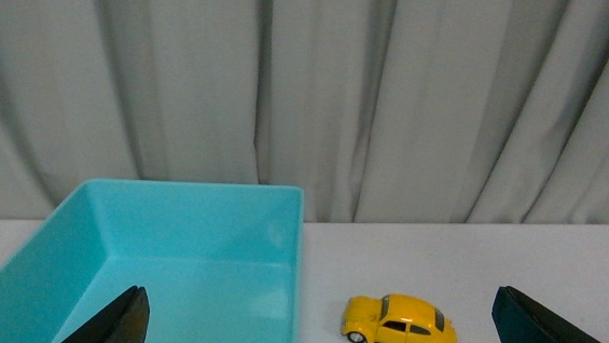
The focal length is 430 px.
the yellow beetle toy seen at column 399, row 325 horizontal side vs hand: right
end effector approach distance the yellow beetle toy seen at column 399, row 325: 0.199 metres
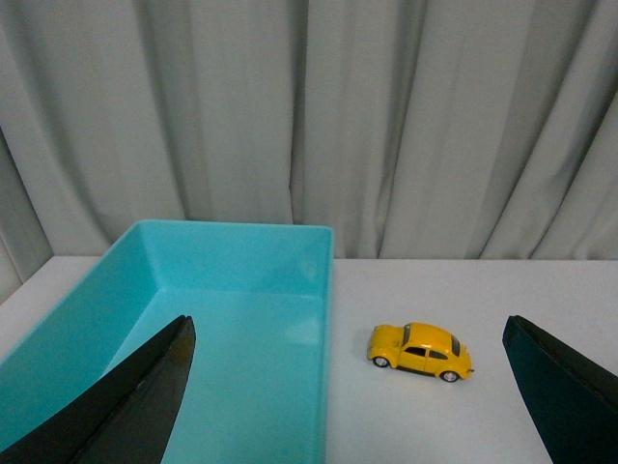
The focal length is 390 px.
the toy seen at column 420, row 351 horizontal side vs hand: right
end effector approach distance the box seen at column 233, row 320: 0.273 metres
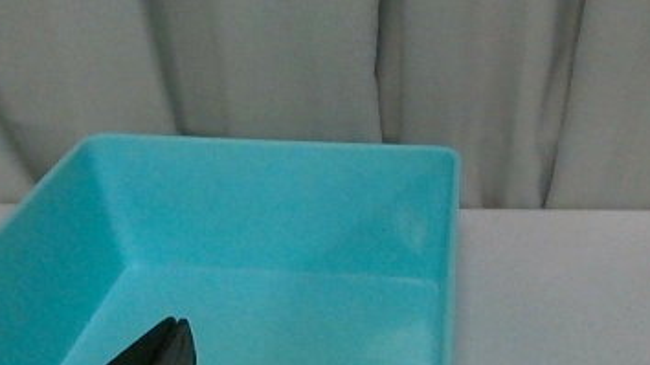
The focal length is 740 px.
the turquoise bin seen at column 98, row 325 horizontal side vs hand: left
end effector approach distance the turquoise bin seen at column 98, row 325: 0.274 metres
